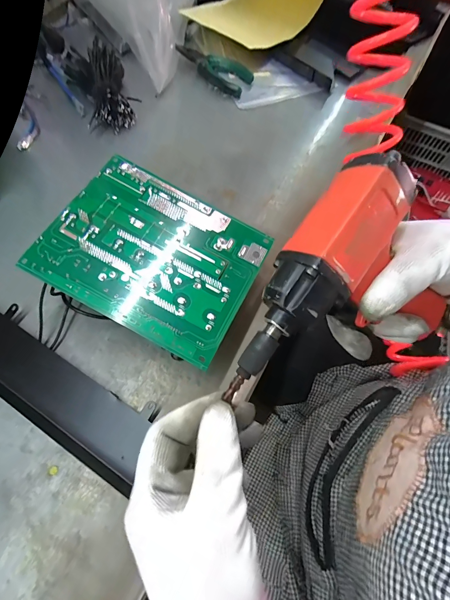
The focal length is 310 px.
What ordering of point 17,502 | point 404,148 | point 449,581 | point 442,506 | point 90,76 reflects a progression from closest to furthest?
point 449,581 → point 442,506 → point 17,502 → point 90,76 → point 404,148

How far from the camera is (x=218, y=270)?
303 millimetres

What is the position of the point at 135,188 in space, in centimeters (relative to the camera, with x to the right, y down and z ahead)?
(-9.3, -11.5, 32.0)

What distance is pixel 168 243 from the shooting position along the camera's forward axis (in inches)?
11.93

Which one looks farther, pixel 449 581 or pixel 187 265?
pixel 187 265

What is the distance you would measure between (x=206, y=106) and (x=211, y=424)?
1.622ft

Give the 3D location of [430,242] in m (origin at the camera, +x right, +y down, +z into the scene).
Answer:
(0.134, -0.038, 0.202)

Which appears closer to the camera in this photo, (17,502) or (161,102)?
(17,502)

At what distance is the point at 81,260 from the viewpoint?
11.19 inches

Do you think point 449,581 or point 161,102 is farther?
point 161,102

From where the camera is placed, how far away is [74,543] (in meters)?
0.261

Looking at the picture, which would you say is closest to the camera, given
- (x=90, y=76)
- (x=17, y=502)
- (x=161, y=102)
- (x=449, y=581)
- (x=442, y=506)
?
(x=449, y=581)

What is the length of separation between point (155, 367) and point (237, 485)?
18.7 centimetres

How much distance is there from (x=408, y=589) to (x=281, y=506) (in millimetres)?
242

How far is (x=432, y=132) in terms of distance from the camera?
1118 mm

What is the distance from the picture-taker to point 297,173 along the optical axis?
439 millimetres

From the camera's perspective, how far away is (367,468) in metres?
0.261

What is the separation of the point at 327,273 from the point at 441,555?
0.154 metres

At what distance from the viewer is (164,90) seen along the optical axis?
1.600ft

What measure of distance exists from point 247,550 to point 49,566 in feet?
0.692

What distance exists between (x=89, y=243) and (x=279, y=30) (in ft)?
1.907

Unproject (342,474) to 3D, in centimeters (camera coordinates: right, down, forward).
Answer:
(12.4, 18.6, 32.9)

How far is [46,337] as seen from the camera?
32.5 cm
